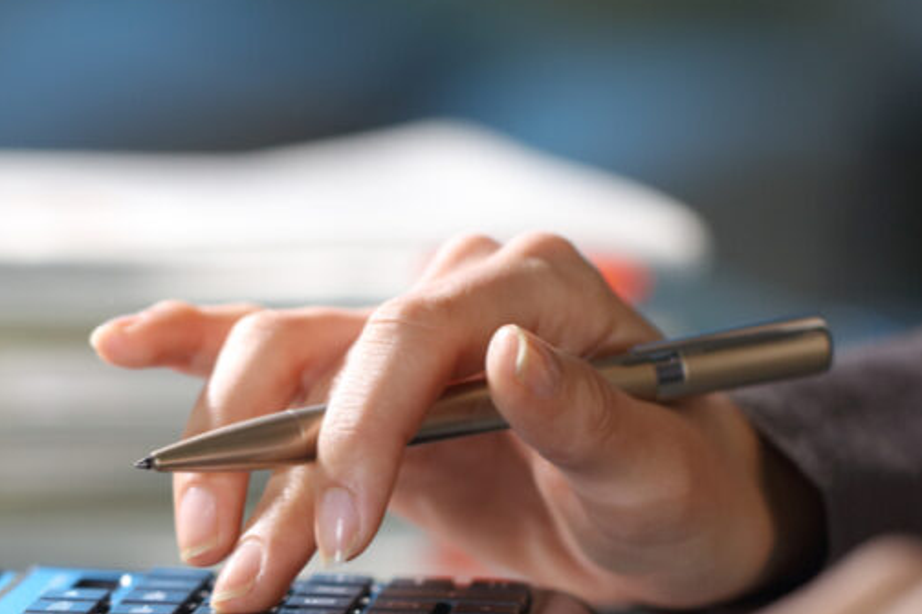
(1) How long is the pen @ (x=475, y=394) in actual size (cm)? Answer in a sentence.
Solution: The span of the pen @ (x=475, y=394) along its longest direction is 13.4 cm.
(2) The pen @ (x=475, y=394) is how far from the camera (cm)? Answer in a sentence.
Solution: Seen from the camera, the pen @ (x=475, y=394) lies at a depth of 65.9 cm.
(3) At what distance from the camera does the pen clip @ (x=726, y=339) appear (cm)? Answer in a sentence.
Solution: The pen clip @ (x=726, y=339) lies at roughly 68.0 cm from the camera.
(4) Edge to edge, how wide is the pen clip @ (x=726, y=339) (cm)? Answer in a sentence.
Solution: The real width of the pen clip @ (x=726, y=339) is roughly 0.3 cm.
